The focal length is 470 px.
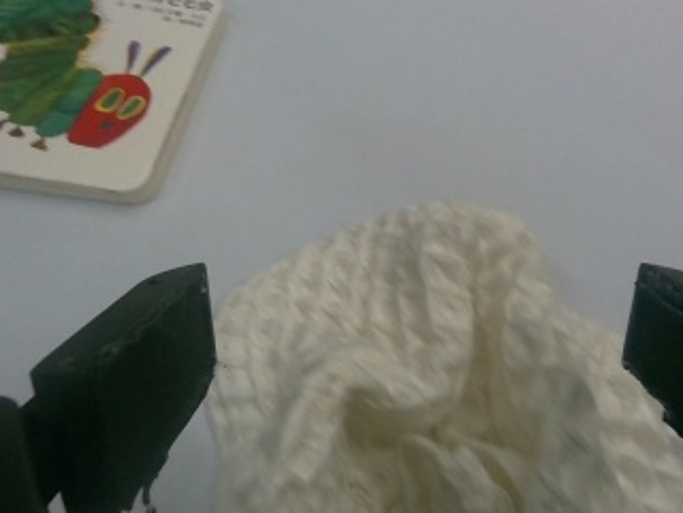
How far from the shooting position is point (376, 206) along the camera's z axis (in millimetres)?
200

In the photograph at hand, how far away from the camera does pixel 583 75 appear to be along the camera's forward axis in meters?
0.243

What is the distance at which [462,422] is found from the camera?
131mm

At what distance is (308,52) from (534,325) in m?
0.189

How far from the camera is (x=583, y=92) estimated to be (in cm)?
23.6

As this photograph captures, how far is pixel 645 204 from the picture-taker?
8.06 inches

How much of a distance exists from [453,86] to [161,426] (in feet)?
0.707

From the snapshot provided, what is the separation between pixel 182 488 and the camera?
0.151 m

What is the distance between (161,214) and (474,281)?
131mm

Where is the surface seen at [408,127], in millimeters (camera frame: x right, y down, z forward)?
(33, -62, 222)

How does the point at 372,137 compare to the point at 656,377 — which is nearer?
the point at 656,377

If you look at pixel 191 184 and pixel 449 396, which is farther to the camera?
pixel 191 184

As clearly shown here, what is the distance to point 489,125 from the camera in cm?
22.3

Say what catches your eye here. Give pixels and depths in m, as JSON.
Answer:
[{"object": "cloth", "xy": [438, 362], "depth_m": 0.130}]

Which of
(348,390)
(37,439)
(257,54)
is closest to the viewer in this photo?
(37,439)

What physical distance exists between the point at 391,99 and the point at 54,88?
152 mm

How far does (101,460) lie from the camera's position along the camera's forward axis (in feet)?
0.205

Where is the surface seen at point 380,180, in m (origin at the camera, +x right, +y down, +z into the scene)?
(0.018, -0.034, 0.207)
